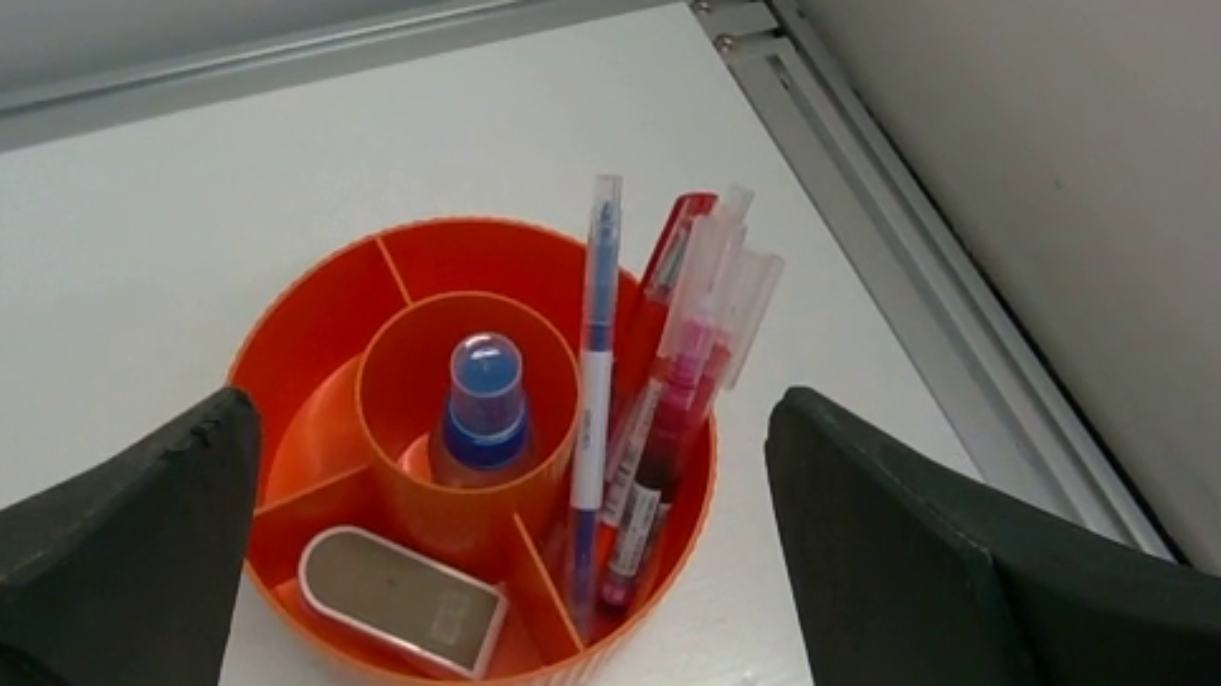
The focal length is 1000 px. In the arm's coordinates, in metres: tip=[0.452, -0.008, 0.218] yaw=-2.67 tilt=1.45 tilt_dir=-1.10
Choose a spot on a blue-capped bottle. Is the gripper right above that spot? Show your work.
Blue-capped bottle: at (482, 441)
Spot straight below the gripper: (496, 677)
Error right in the image ≈ -0.005 m
Error up in the image ≈ 0.039 m
Image right, in the arm's axes = (cos(yaw), sin(yaw)) = (cos(-2.67), sin(-2.67)) = (-0.891, -0.454)
Image up, in the arm's axes = (-sin(yaw), cos(yaw)) = (0.454, -0.891)
Move = error right · image right + error up · image up = -0.005 · (-0.891, -0.454) + 0.039 · (0.454, -0.891) = (0.022, -0.032) m
Target = tip + move = (0.452, -0.008) + (0.022, -0.032) = (0.474, -0.040) m
Distance to move = √(0.022² + (-0.032)²) = 0.039 m
Lined up (within 0.02 m)? 0.039 ≥ 0.02, so no
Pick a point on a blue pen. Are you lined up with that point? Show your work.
Blue pen: at (606, 193)
Spot straight below the gripper: (496, 677)
Error right in the image ≈ 0.031 m
Error up in the image ≈ 0.123 m
Image right, in the arm's axes = (cos(yaw), sin(yaw)) = (cos(-2.67), sin(-2.67)) = (-0.891, -0.454)
Image up, in the arm's axes = (-sin(yaw), cos(yaw)) = (0.454, -0.891)
Move = error right · image right + error up · image up = 0.031 · (-0.891, -0.454) + 0.123 · (0.454, -0.891) = (0.028, -0.124) m
Target = tip + move = (0.452, -0.008) + (0.028, -0.124) = (0.480, -0.132) m
Distance to move = √(0.028² + (-0.124)²) = 0.127 m
Lined up (within 0.02 m)? 0.127 ≥ 0.02, so no
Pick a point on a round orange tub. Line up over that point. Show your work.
Round orange tub: at (381, 274)
Spot straight below the gripper: (496, 677)
Error right in the image ≈ -0.040 m
Error up in the image ≈ 0.119 m
Image right, in the arm's axes = (cos(yaw), sin(yaw)) = (cos(-2.67), sin(-2.67)) = (-0.891, -0.454)
Image up, in the arm's axes = (-sin(yaw), cos(yaw)) = (0.454, -0.891)
Move = error right · image right + error up · image up = -0.040 · (-0.891, -0.454) + 0.119 · (0.454, -0.891) = (0.090, -0.088) m
Target = tip + move = (0.452, -0.008) + (0.090, -0.088) = (0.542, -0.096) m
Distance to move = √(0.090² + (-0.088)²) = 0.126 m
Lined up to begin with (within 0.02 m)? 0.126 ≥ 0.02, so no
